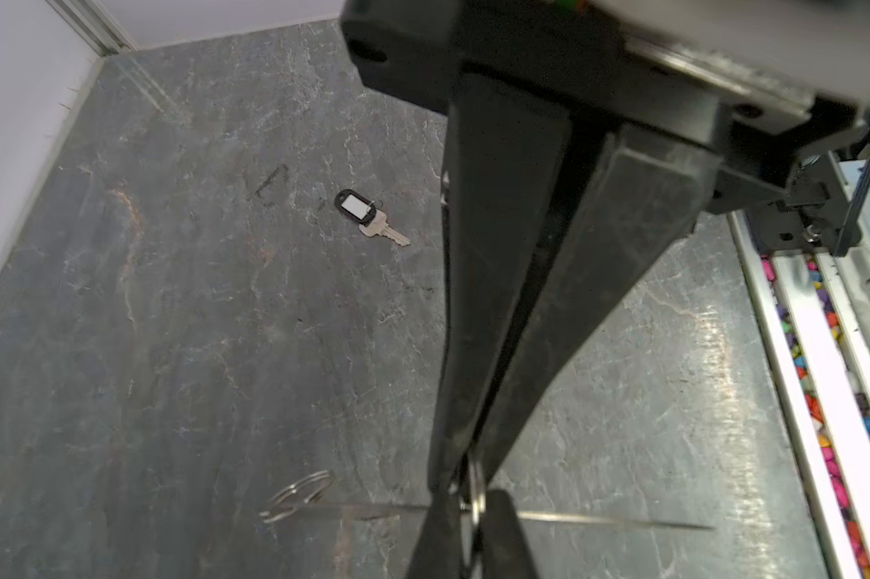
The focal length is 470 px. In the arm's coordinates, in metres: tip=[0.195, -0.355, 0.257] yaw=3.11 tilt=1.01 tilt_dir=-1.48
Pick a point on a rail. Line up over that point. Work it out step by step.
Rail: at (832, 390)
Where the gripper would land: (461, 519)
Gap right in the image ≈ 0.203 m
Gap up in the image ≈ 0.080 m
Image right, in the arm's axes = (cos(yaw), sin(yaw)) = (cos(3.11), sin(3.11)) = (-1.000, 0.032)
Image up, in the arm's axes = (-sin(yaw), cos(yaw)) = (-0.032, -1.000)
Move = gap right × image right + gap up × image up = 0.203 × (-1.000, 0.032) + 0.080 × (-0.032, -1.000) = (-0.206, -0.074) m
Goal = tip + move = (0.195, -0.355) + (-0.206, -0.074) = (-0.011, -0.429) m
Distance to move = √((-0.206)² + (-0.074)²) = 0.219 m
Lined up to begin with (within 0.02 m)? 0.219 ≥ 0.02, so no
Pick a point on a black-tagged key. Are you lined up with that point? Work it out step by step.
Black-tagged key: at (366, 214)
Where the gripper would land: (461, 519)
Gap right in the image ≈ -0.137 m
Gap up in the image ≈ 0.249 m
Image right, in the arm's axes = (cos(yaw), sin(yaw)) = (cos(3.11), sin(3.11)) = (-1.000, 0.032)
Image up, in the arm's axes = (-sin(yaw), cos(yaw)) = (-0.032, -1.000)
Move = gap right × image right + gap up × image up = -0.137 × (-1.000, 0.032) + 0.249 × (-0.032, -1.000) = (0.129, -0.253) m
Goal = tip + move = (0.195, -0.355) + (0.129, -0.253) = (0.324, -0.608) m
Distance to move = √(0.129² + (-0.253)²) = 0.284 m
Lined up (within 0.02 m)? 0.284 ≥ 0.02, so no
